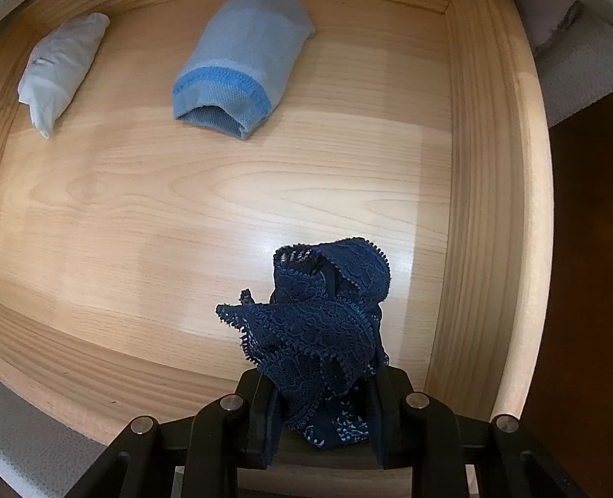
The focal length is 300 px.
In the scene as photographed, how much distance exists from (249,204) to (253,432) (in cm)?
9.7

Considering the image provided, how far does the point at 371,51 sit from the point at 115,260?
17.5cm

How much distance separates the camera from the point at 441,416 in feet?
0.204

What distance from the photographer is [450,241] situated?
0.130m

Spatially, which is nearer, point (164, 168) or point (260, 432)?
point (260, 432)

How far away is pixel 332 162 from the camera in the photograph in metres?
0.134

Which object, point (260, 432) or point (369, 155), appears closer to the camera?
point (260, 432)

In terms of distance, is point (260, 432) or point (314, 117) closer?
point (260, 432)

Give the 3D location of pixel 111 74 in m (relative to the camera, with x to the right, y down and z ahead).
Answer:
(-0.125, -0.112, 0.139)

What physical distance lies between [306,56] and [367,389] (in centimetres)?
15.5

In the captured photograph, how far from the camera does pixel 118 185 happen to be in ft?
0.450

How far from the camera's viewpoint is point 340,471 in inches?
3.31

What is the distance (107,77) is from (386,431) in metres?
0.227

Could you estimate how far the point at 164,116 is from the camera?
0.137 m

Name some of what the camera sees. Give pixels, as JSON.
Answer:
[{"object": "wooden drawer", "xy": [487, 179]}]

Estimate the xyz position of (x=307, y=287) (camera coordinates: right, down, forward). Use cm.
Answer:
(0.0, 1.1, 8.8)

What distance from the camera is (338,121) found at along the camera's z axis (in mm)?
135

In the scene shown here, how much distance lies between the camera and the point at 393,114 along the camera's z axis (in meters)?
0.134
